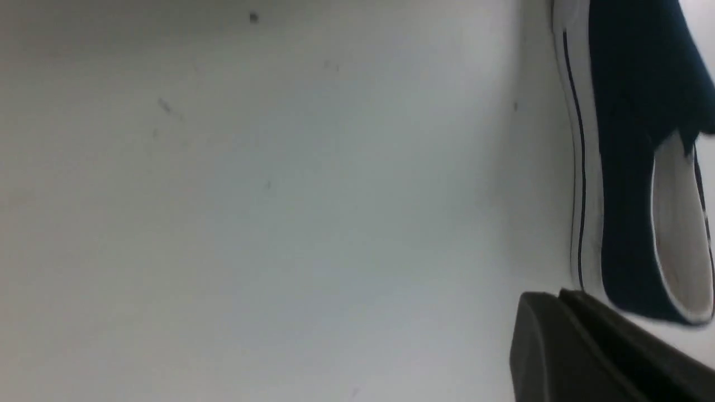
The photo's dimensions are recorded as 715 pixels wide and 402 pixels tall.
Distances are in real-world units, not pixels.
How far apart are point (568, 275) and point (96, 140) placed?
0.317 metres

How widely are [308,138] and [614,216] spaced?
20.2cm

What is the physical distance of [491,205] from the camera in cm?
34.0

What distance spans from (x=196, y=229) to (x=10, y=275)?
8.2 centimetres

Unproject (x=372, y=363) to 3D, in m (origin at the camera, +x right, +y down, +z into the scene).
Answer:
(0.007, 0.094, 0.302)

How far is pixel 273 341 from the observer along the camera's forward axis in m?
0.277

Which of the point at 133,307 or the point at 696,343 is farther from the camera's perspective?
the point at 696,343

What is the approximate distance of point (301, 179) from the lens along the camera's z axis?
0.282 metres

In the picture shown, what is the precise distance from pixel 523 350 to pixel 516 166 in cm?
25.4

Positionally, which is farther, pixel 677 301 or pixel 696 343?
pixel 696 343

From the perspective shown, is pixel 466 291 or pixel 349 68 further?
pixel 466 291

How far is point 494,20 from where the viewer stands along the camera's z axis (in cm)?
33.7

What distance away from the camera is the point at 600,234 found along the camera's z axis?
0.336m

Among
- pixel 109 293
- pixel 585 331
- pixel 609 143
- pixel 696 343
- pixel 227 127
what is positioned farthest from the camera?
pixel 696 343

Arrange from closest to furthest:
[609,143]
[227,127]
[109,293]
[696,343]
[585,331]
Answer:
[585,331] → [109,293] → [227,127] → [609,143] → [696,343]

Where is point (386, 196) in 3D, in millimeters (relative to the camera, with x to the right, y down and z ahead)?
(16, -6, 305)

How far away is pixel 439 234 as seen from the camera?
32.2 cm

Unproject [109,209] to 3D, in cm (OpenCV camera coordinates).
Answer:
(-12.1, 0.1, 24.4)

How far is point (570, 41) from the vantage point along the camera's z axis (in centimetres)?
33.4

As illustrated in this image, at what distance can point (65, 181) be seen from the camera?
9.28 inches

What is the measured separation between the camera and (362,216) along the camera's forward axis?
29.9 cm

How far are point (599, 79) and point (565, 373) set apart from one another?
27.9cm

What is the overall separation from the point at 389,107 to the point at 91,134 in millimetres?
161
